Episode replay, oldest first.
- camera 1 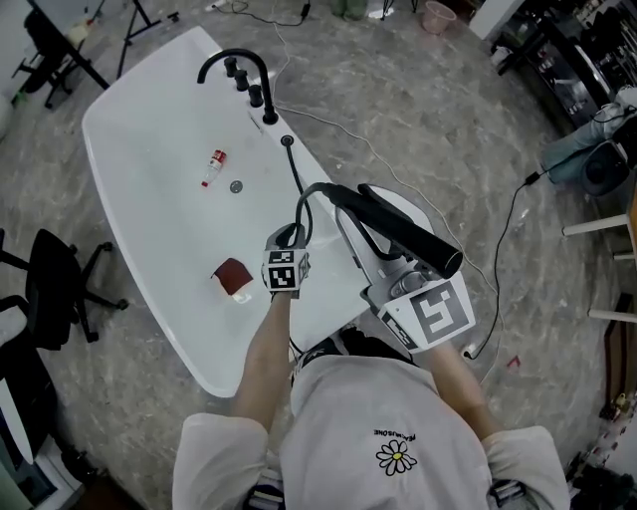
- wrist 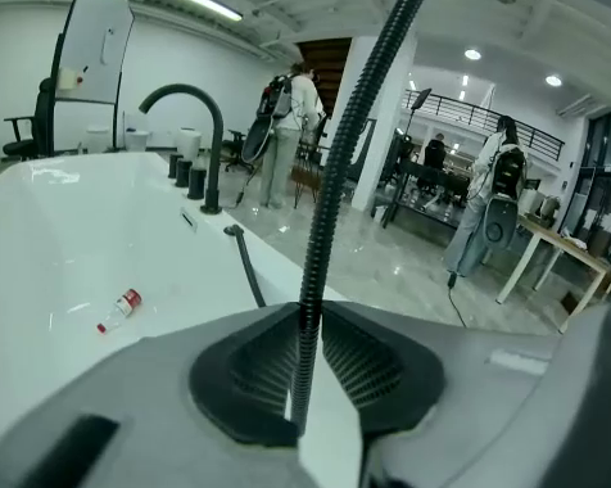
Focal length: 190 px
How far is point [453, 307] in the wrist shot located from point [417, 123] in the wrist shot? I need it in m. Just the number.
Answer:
8.19
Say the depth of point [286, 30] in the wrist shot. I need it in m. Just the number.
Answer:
2.25
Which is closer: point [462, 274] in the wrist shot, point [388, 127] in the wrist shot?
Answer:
point [462, 274] in the wrist shot
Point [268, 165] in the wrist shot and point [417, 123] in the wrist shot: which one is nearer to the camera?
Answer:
point [268, 165] in the wrist shot
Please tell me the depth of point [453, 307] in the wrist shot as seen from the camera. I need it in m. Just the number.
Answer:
1.30
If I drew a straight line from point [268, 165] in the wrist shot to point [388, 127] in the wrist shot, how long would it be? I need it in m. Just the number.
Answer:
1.68
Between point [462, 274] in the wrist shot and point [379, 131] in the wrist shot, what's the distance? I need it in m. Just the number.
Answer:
2.02
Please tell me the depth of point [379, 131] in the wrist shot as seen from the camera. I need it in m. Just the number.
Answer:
2.23
